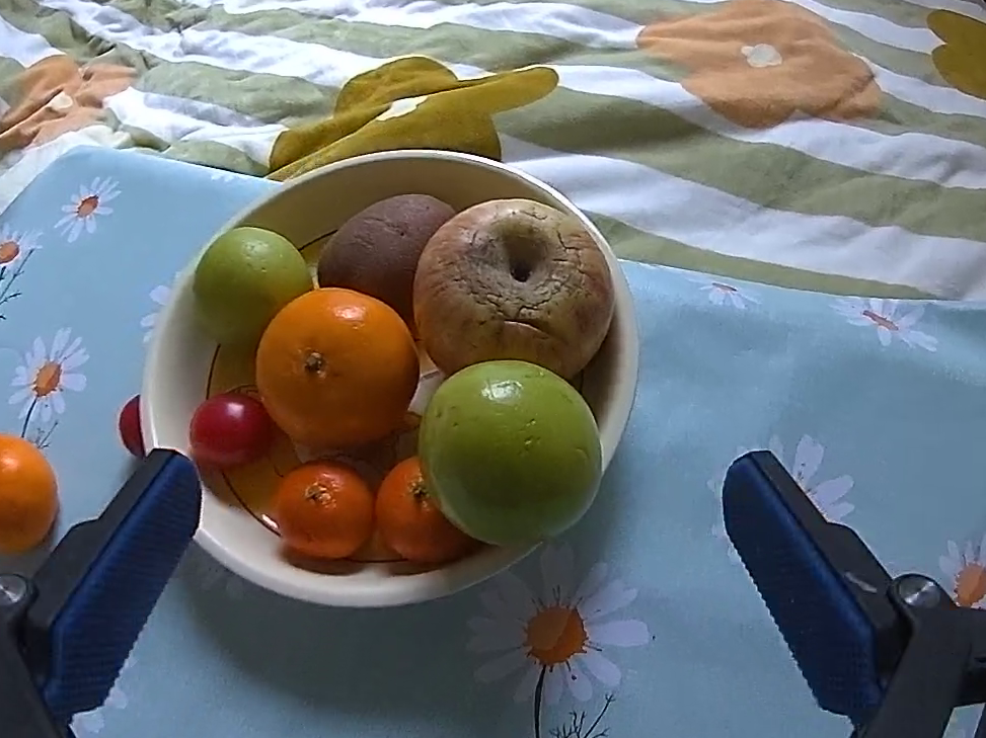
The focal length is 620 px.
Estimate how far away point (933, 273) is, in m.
0.426
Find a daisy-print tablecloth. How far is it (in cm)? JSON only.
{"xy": [811, 401], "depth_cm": 22.6}
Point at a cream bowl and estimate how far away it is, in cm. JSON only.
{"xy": [618, 391], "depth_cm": 20.8}
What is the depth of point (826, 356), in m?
0.237
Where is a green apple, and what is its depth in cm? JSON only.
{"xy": [512, 452], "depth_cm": 15.7}
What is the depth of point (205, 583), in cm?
21.9
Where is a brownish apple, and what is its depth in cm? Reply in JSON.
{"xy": [517, 290], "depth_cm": 20.1}
